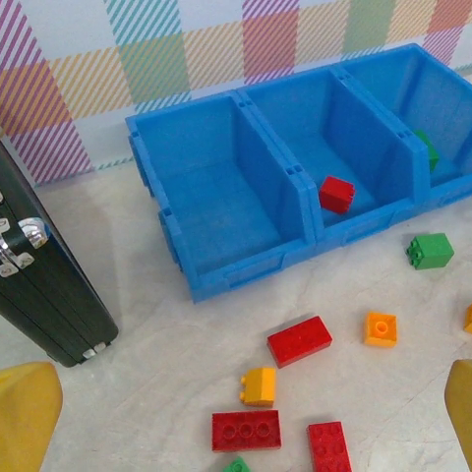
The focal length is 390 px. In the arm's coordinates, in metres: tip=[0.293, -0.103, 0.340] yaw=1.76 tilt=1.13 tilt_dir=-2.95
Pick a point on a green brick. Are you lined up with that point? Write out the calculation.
Green brick: at (430, 251)
Going straight down, the gripper lands: below the picture
Offset right in the picture ≈ 0.218 m
Offset up in the picture ≈ 0.244 m
Picture right, in the arm's axes = (cos(yaw), sin(yaw)) = (cos(1.76), sin(1.76)) = (-0.188, 0.982)
Picture up, in the arm's axes = (-sin(yaw), cos(yaw)) = (-0.982, -0.188)
Move = offset right × picture right + offset up × picture up = 0.218 × (-0.188, 0.982) + 0.244 × (-0.982, -0.188) = (-0.281, 0.168) m
New position = tip + move = (0.293, -0.103) + (-0.281, 0.168) = (0.012, 0.065) m
Distance to move = √((-0.281)² + 0.168²) = 0.327 m
Lined up (within 0.02 m)? 0.327 ≥ 0.02, so no
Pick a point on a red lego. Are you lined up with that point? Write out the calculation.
Red lego: at (290, 344)
Going straight down, the gripper lands: below the picture
Offset right in the picture ≈ 0.043 m
Offset up in the picture ≈ 0.136 m
Picture right, in the arm's axes = (cos(yaw), sin(yaw)) = (cos(1.76), sin(1.76)) = (-0.188, 0.982)
Picture up, in the arm's axes = (-sin(yaw), cos(yaw)) = (-0.982, -0.188)
Move = offset right × picture right + offset up × picture up = 0.043 × (-0.188, 0.982) + 0.136 × (-0.982, -0.188) = (-0.142, 0.017) m
New position = tip + move = (0.293, -0.103) + (-0.142, 0.017) = (0.151, -0.086) m
Distance to move = √((-0.142)² + 0.017²) = 0.143 m
Lined up (within 0.02 m)? 0.143 ≥ 0.02, so no
